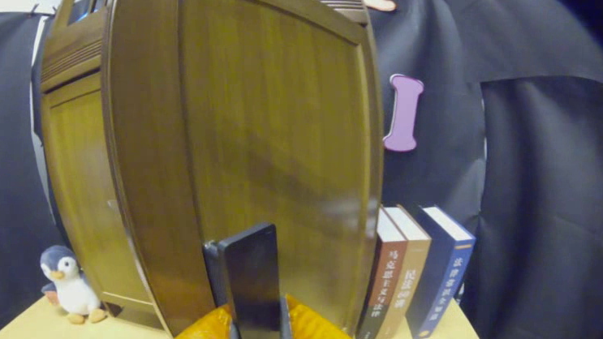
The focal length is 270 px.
Q1. What depth would a depth sensor at the camera report for the spot at (135, 225) in metres?
A1. about 0.101 metres

Q2. What's the distance to the spot at (230, 276) from the camera position in metres?
A2. about 0.099 metres

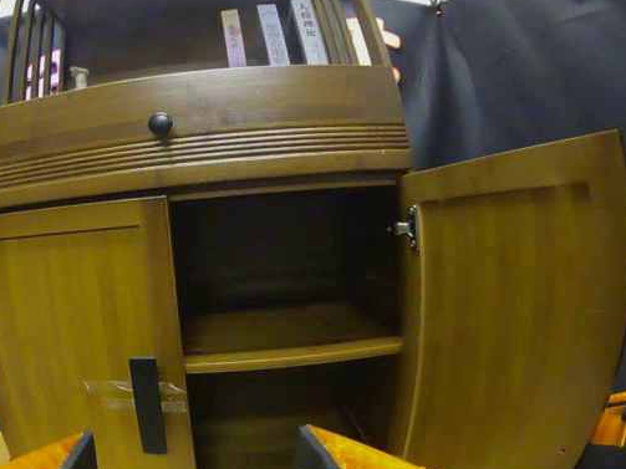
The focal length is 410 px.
Q3. What depth would a depth sensor at the camera report for the spot at (406, 149) in metres?
A3. about 0.430 metres

Q4. What's the distance to the spot at (492, 118) from the camera position in metres?
A4. about 1.029 metres

